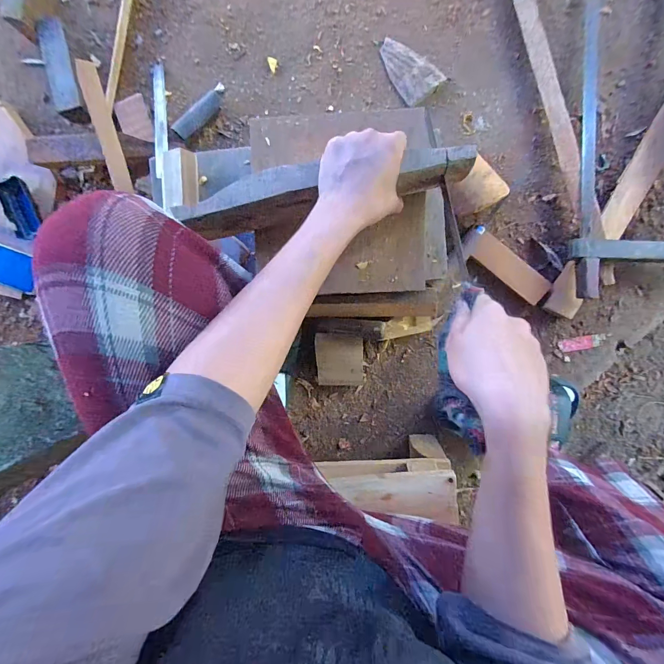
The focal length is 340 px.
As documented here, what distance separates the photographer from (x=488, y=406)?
24.7 centimetres

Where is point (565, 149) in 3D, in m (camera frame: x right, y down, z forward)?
(0.424, -0.331, 0.625)

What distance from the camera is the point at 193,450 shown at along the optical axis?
209 millimetres

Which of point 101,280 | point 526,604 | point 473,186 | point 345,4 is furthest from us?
point 345,4

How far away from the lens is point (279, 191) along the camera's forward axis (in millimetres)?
366

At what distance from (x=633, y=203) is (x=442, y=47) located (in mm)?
454

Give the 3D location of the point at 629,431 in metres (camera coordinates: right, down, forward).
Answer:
(0.645, 0.216, 0.747)

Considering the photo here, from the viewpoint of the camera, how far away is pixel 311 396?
0.70 meters

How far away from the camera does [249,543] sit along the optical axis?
0.29 metres

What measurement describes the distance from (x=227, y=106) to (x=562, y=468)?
0.82 meters

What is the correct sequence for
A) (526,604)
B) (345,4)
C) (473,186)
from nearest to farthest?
(526,604) → (473,186) → (345,4)

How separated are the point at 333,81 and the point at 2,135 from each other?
620 mm

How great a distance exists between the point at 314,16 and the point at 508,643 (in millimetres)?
923

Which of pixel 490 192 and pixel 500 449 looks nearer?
pixel 500 449

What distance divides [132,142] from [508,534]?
780 millimetres

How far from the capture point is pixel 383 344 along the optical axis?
68.4 cm

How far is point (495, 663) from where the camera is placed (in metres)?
0.26

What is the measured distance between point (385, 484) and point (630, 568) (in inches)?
11.18

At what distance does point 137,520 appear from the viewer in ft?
0.56

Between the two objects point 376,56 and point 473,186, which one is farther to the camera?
point 376,56

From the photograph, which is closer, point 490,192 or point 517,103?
point 490,192

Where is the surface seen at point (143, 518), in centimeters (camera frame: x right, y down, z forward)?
(-9.5, 9.4, 17.4)

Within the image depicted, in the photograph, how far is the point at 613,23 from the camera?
24.79 inches
